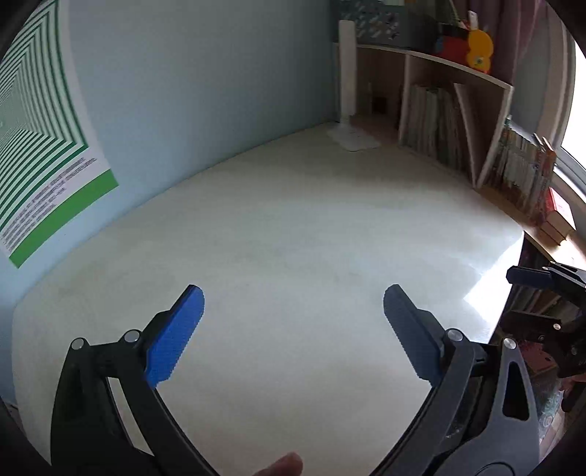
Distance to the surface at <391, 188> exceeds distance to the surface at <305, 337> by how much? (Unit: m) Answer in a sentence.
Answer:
The surface at <391, 188> is farther by 0.181 m.
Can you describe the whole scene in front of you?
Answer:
A large, pale tabletop fills most of the view, with my black gripper fingers reaching in from the bottom. A poster with green stripes hangs on the wall to the left. At the upper right, books stand on wooden shelves beside a bright window.
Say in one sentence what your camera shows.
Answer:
I see a mostly bare white table against a pale wall, with black gripper fingers in front and shelves of books near a window.
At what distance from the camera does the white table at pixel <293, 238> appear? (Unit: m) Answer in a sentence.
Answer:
It's roughly 0.366 m from the lens.
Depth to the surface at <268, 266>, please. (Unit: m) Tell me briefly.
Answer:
Close to 0.333 m.
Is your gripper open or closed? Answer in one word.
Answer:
Open
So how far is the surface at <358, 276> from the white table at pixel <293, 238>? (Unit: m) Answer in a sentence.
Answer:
That's roughly 0.122 m.
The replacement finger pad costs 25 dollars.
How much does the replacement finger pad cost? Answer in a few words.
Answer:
25 dollars
